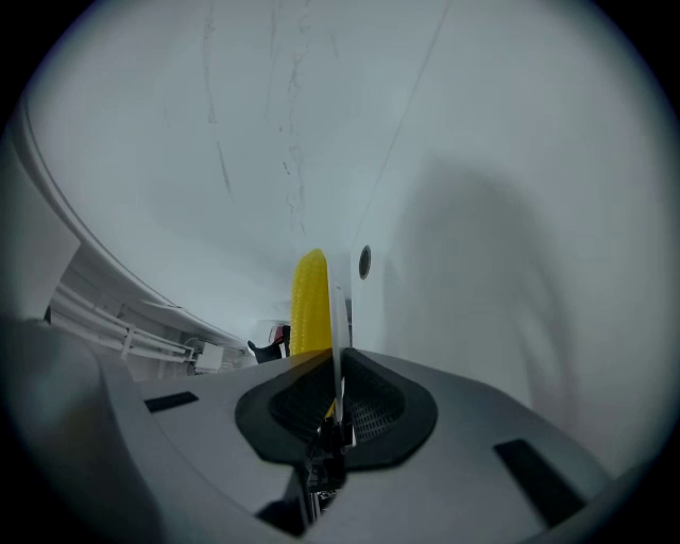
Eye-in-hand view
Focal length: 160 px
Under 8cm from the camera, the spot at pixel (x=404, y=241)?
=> Nope
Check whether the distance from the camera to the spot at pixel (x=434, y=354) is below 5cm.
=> Nope
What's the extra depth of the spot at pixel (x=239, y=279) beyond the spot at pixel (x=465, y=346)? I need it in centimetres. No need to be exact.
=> About 55cm
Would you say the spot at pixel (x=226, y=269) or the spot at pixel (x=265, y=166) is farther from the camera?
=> The spot at pixel (x=226, y=269)
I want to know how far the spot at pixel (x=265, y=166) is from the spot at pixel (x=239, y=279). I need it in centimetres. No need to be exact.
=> About 54cm
